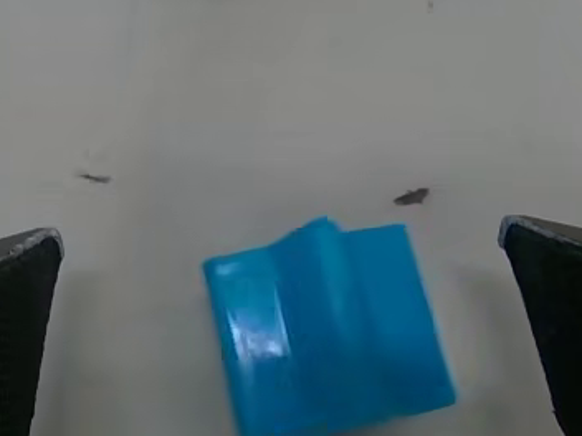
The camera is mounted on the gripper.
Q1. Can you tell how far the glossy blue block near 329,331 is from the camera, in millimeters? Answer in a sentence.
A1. The estimated depth of the glossy blue block near 329,331 from the camera is 93 millimeters.

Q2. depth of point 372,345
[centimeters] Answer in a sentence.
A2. The depth of point 372,345 is 9.4 centimeters.

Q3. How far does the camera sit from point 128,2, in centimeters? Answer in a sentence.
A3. Along the camera's viewing axis, point 128,2 is 13.7 centimeters out.

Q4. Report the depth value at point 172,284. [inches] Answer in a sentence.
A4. Along the camera's viewing axis, point 172,284 is 4.4 inches out.

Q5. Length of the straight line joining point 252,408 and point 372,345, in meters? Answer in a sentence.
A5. Measured in 3D, the distance from point 252,408 to point 372,345 is 0.019 meters.

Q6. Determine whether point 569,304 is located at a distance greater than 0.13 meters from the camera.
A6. no

